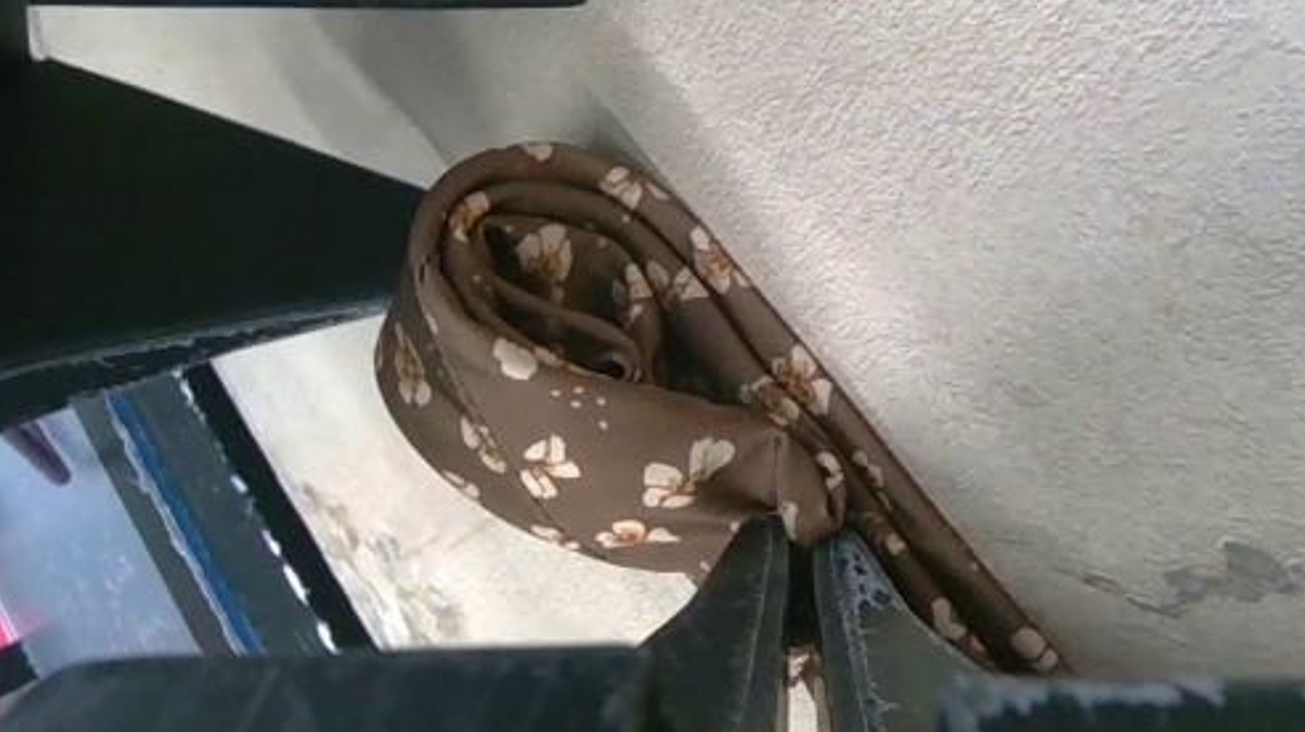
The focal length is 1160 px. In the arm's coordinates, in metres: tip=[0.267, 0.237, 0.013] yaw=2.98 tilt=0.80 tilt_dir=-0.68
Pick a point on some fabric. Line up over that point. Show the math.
Fabric: pixel (611, 393)
Spot straight below the gripper: (850, 503)
Gap right in the image ~ -0.017 m
Gap up in the image ~ 0.021 m
Image right, in the arm's axes = (cos(yaw), sin(yaw)) = (cos(2.98), sin(2.98)) = (-0.987, 0.161)
Image up, in the arm's axes = (-sin(yaw), cos(yaw)) = (-0.161, -0.987)
Move = gap right * image right + gap up * image up = -0.017 * (-0.987, 0.161) + 0.021 * (-0.161, -0.987) = (0.013, -0.023) m
Goal = tip + move = (0.267, 0.237) + (0.013, -0.023) = (0.280, 0.214) m
Distance to move = sqrt(0.013**2 + (-0.023)**2) = 0.026 m
Already lined up (within 0.02 m)? 0.026 >= 0.02, so no
